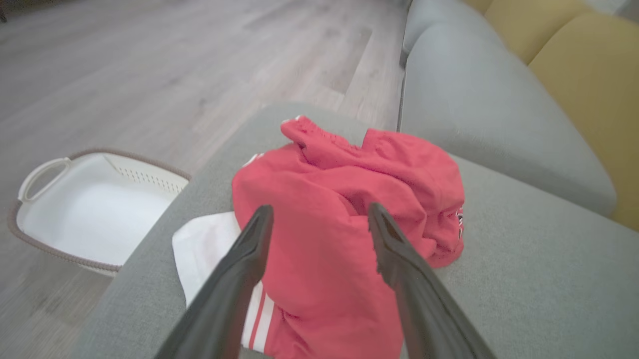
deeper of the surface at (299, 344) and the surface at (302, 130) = The surface at (302, 130).
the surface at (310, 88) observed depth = 119.5 cm.
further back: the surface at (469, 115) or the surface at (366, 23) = The surface at (366, 23).
